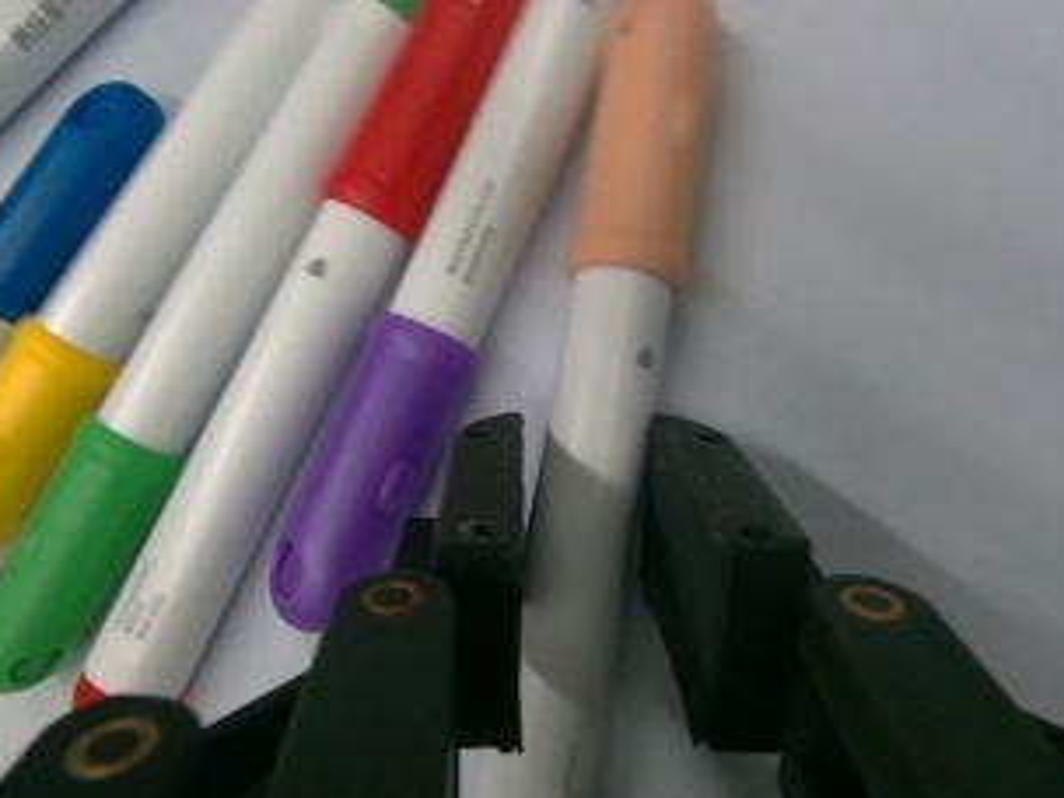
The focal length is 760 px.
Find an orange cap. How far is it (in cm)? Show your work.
Position in the image: (642, 183)
Edges: (592, 130), (703, 145)
Apparent size = √((703 − 592)² + (145 − 130)²) = 112 px
Physical size ≈ 1.7 cm
Depth = focal length × physical size ÷ apparent size = 760 × 1.7 ÷ 112 = 11.5 cm
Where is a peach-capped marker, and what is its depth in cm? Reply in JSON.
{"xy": [628, 260], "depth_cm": 10.9}
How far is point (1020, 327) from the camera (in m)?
0.10
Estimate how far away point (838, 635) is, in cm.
6.1
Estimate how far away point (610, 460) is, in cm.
8.7
